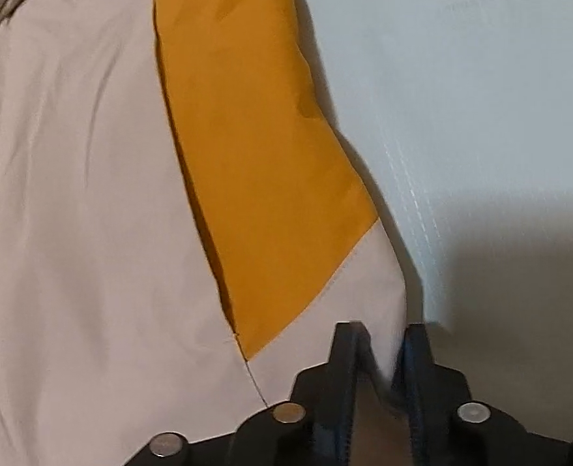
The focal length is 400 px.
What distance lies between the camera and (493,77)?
0.129m

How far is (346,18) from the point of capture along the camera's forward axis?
0.154 meters

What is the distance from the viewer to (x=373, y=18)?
0.150 meters

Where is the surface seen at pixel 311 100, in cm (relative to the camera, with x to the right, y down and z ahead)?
(0.8, -4.8, 14.2)

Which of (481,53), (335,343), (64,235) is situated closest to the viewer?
(335,343)

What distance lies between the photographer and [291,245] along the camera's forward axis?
0.449ft

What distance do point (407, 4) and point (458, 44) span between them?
1.18 inches

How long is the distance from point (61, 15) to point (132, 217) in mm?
184

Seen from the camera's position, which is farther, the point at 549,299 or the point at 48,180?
the point at 48,180

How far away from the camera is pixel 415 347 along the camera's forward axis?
10.1 cm

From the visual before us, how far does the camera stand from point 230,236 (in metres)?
0.149

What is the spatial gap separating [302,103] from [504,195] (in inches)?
3.10

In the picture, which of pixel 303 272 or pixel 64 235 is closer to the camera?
pixel 303 272

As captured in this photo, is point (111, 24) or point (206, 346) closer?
point (206, 346)

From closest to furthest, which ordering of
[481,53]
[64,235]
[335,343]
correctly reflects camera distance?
1. [335,343]
2. [481,53]
3. [64,235]

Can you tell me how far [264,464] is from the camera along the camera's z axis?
0.216 feet

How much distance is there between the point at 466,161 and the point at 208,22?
0.125m

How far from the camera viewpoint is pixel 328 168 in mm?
134

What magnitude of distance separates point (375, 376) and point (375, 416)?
0.013m

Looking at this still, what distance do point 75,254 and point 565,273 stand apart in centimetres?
21.2

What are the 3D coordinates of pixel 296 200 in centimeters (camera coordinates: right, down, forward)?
(0.3, -1.1, 13.7)

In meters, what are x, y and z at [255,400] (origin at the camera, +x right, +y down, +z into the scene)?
(-0.013, 0.061, 0.139)

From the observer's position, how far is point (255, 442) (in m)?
0.072
